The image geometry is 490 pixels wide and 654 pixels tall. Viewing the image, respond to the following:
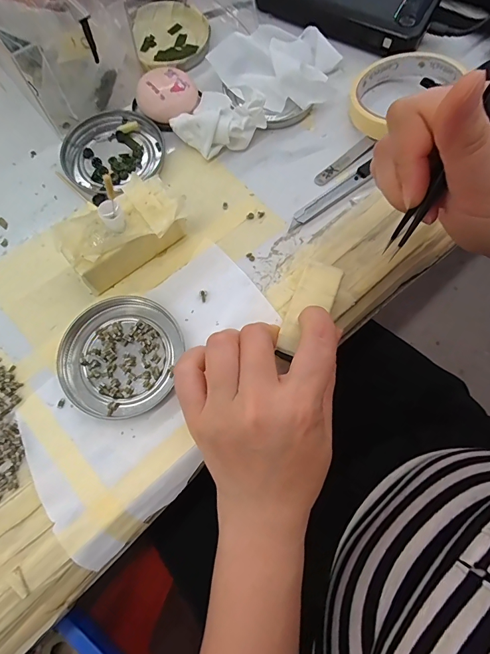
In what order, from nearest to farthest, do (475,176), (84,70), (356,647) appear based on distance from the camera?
(475,176), (356,647), (84,70)

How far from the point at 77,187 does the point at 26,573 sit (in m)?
0.260

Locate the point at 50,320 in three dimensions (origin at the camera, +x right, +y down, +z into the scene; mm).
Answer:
(-136, -5, 259)

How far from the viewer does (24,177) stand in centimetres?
29.4

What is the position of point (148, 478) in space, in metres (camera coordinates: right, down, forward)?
(-0.059, 0.092, 0.225)

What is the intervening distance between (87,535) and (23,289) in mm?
169

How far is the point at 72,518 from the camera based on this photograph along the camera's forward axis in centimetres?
21.6

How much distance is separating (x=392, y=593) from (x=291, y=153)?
334 millimetres

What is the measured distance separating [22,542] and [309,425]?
6.93 inches

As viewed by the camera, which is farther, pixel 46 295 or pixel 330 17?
pixel 330 17

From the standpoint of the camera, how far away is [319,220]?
28.6 centimetres

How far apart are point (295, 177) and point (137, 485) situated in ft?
0.821

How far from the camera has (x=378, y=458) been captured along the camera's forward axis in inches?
13.33

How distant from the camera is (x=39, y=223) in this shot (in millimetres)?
281

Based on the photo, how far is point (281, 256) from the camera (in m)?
0.273

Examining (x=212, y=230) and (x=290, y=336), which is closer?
(x=290, y=336)

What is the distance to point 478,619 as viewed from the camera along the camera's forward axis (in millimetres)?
167

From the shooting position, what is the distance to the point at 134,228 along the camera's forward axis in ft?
0.795

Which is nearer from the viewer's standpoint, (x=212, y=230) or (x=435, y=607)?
(x=435, y=607)

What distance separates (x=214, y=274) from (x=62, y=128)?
0.606 ft

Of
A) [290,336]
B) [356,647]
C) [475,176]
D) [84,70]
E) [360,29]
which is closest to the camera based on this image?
[475,176]

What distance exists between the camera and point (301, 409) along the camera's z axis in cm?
18.0

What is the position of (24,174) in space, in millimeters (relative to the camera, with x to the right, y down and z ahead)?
(-175, -121, 295)
